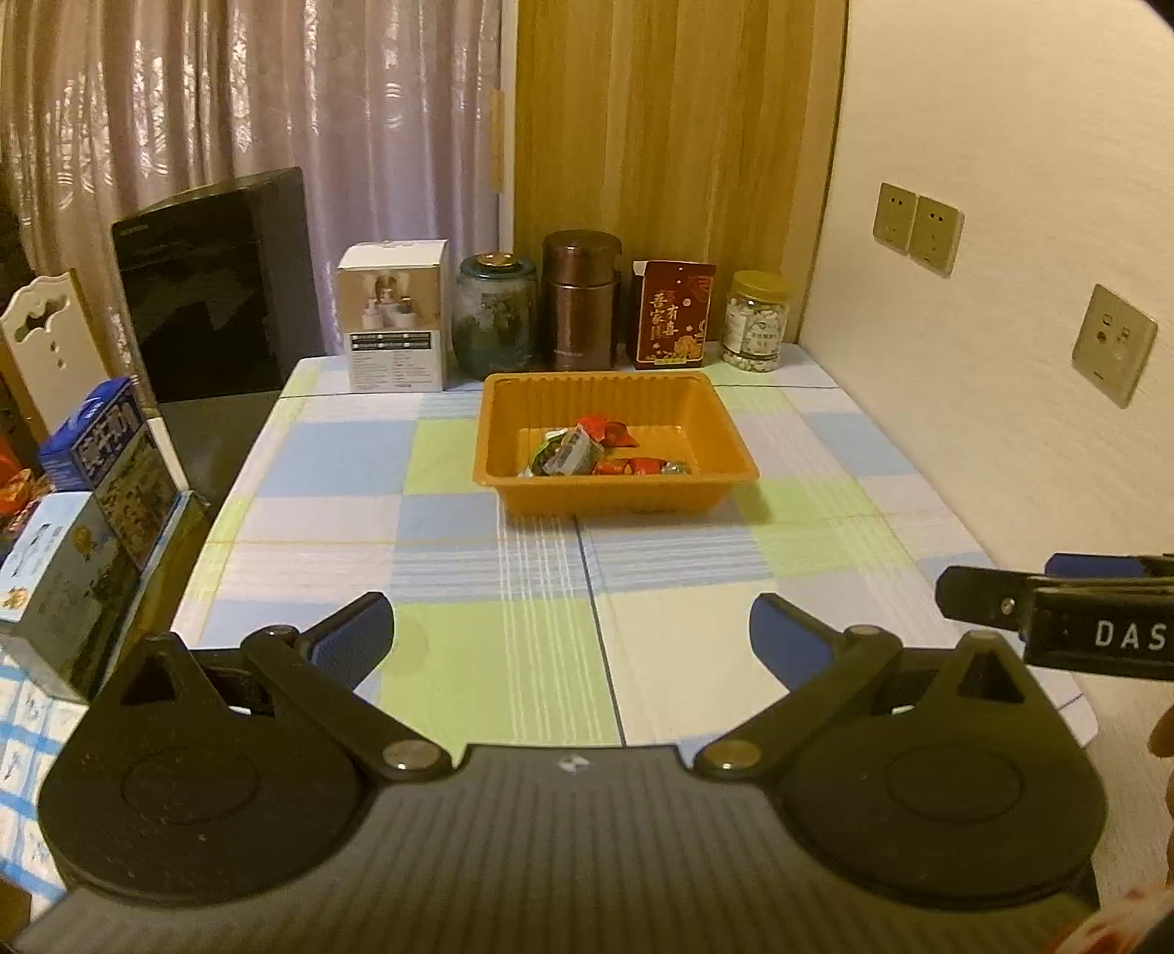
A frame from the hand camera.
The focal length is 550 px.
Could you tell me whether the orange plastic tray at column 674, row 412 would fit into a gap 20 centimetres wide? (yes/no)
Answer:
No
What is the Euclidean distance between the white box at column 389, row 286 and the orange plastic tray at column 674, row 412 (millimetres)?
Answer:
394 millimetres
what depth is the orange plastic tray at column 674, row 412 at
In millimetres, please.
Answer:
681 millimetres
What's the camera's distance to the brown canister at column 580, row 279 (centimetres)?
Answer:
70.6 centimetres
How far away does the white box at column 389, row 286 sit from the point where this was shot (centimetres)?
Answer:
63.6 centimetres
